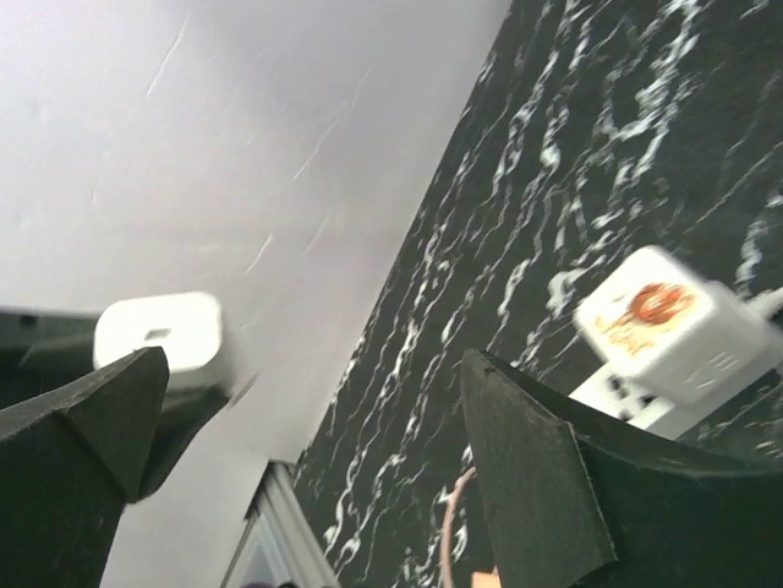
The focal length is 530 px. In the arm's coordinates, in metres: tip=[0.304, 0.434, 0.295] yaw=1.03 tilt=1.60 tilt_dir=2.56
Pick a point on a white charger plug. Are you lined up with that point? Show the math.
White charger plug: pixel (173, 321)
Going straight down, the gripper lands at: (781, 534)
Error right in the picture ≈ -0.045 m
Error up in the picture ≈ 0.035 m
Picture right, in the arm's axes = (cos(yaw), sin(yaw)) = (cos(1.03), sin(1.03)) = (0.515, 0.857)
Picture up, in the arm's axes = (-sin(yaw), cos(yaw)) = (-0.857, 0.515)
Move = error right × picture right + error up × picture up = -0.045 × (0.515, 0.857) + 0.035 × (-0.857, 0.515) = (-0.053, -0.021) m
Goal = tip + move = (0.304, 0.434) + (-0.053, -0.021) = (0.251, 0.413) m
Distance to move = √((-0.053)² + (-0.021)²) = 0.057 m
Lined up (within 0.02 m)? 0.057 ≥ 0.02, so no
